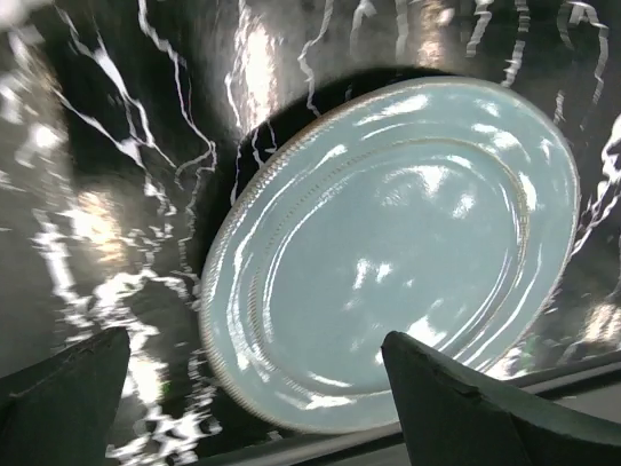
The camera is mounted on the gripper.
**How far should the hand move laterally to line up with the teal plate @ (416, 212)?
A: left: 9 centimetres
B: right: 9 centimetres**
B

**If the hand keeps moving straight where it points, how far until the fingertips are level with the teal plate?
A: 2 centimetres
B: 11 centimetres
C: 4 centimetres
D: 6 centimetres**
B

